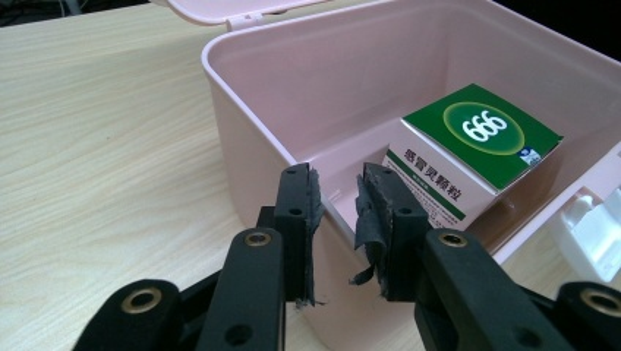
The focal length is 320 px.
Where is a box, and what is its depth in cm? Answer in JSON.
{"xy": [469, 142], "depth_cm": 19.9}
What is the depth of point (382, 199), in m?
0.084
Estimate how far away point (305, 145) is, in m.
0.269
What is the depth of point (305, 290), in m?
0.079
